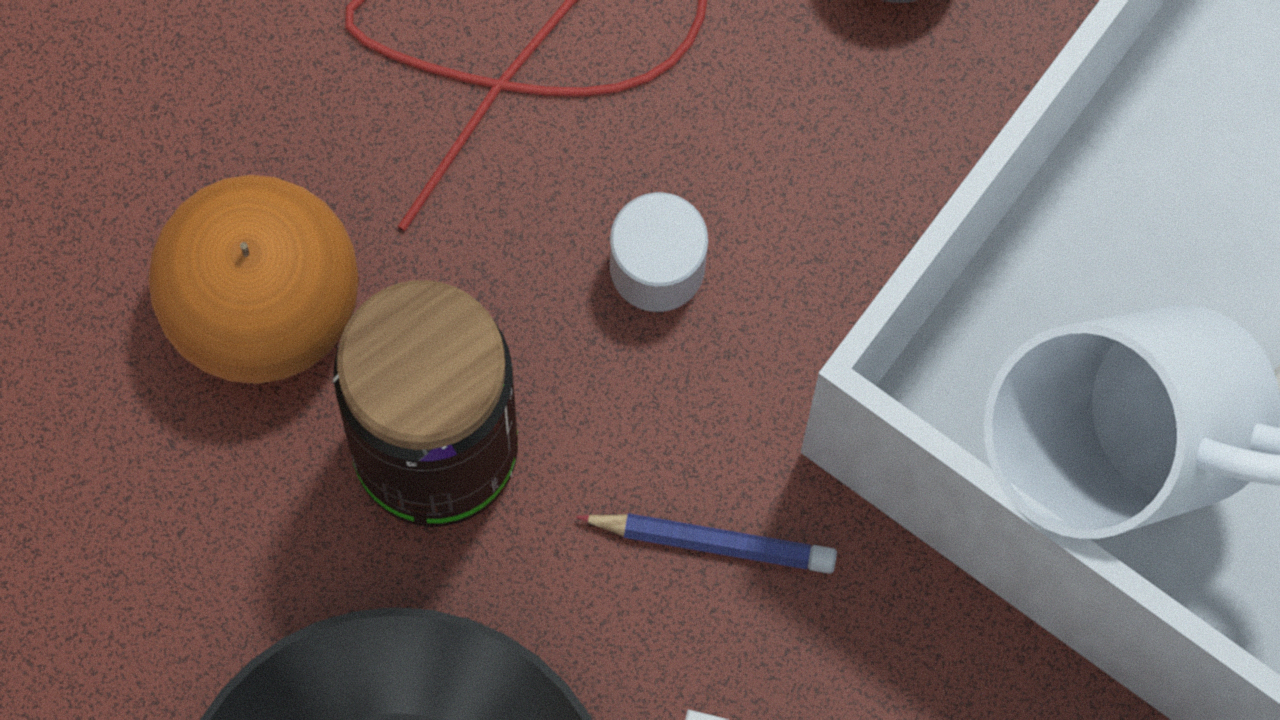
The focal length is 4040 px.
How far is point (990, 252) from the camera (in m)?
1.489
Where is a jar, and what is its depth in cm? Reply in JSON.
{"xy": [427, 403], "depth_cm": 133.8}
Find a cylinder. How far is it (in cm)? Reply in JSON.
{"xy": [658, 251], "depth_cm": 145.2}
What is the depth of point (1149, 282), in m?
1.487
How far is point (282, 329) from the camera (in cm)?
142.1
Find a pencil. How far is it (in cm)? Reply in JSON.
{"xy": [717, 541], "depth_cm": 145.6}
